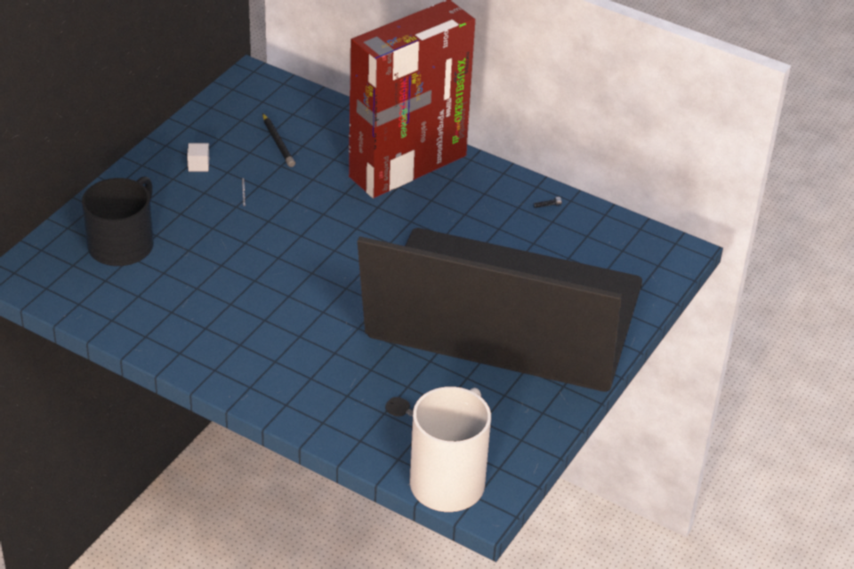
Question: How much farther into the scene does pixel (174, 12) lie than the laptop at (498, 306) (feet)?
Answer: 1.2 feet

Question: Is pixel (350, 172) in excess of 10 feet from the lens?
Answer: no

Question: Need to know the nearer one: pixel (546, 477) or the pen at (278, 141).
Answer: pixel (546, 477)

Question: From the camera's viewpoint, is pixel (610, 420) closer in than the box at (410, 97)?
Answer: no

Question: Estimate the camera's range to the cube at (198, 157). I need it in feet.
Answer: 8.1 feet

